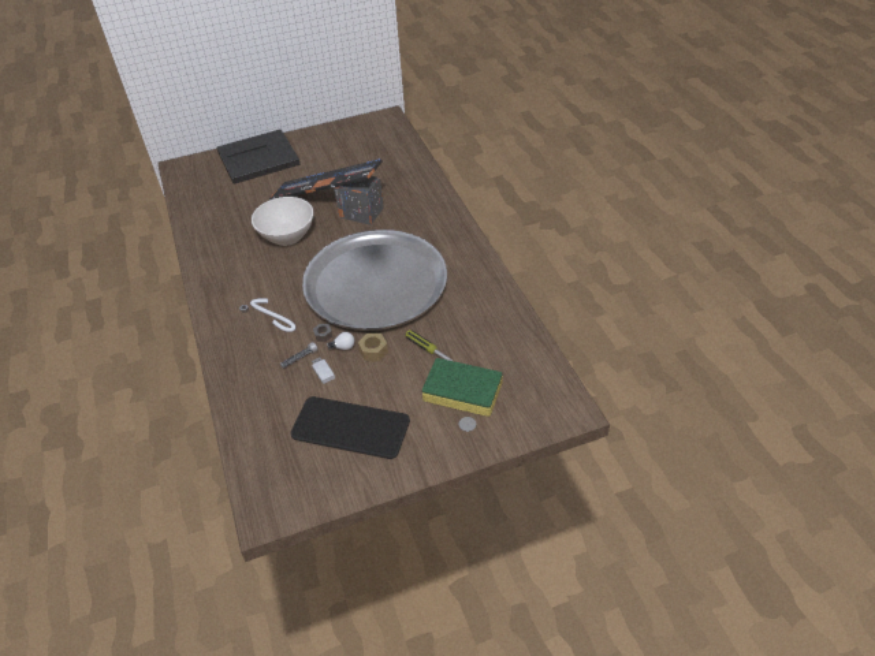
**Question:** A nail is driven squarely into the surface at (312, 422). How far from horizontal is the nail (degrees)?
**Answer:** 90

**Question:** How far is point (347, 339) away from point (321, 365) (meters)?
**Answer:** 0.055

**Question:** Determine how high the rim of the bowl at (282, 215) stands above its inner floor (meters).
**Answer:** 0.038

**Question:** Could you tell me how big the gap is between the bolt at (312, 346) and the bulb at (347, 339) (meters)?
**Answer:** 0.015

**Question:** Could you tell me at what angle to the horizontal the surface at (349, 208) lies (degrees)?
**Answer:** 90

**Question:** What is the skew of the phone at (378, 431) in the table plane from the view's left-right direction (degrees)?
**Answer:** 15

